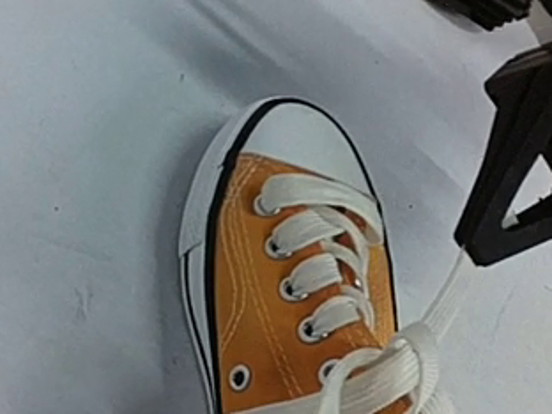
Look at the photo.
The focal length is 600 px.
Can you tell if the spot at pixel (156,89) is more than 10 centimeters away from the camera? Yep
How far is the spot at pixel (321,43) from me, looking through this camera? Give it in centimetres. Approx. 35.0 centimeters
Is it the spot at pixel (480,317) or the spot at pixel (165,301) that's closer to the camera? The spot at pixel (165,301)
